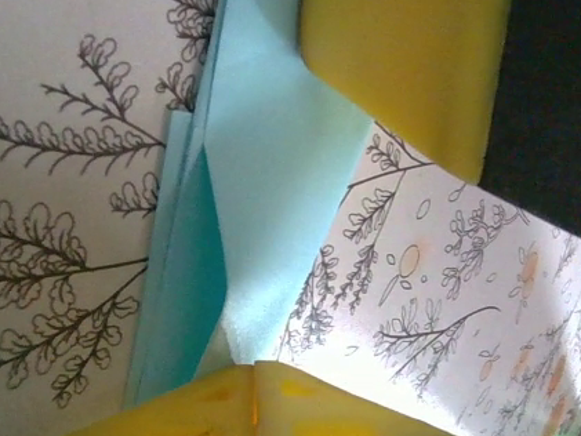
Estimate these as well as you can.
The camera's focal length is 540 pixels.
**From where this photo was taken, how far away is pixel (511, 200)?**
Roughly 68 mm.

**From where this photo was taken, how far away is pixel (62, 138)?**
Roughly 66 mm.

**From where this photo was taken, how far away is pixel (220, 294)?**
Roughly 93 mm.

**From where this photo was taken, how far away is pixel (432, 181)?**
Roughly 140 mm.

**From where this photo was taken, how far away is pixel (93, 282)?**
Roughly 75 mm.

